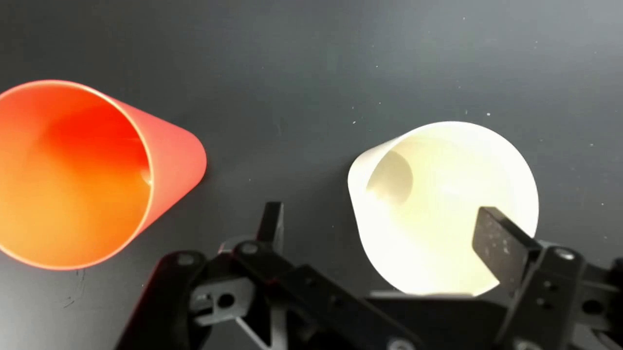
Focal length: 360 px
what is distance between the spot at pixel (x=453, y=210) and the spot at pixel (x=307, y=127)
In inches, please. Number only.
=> 5.5
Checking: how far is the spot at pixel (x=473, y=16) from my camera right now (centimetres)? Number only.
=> 31.5
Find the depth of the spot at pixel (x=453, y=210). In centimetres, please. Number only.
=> 25.3
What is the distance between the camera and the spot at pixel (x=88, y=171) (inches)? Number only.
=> 10.0
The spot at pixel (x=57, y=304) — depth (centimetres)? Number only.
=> 32.6
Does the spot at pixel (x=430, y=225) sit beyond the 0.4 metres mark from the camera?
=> no
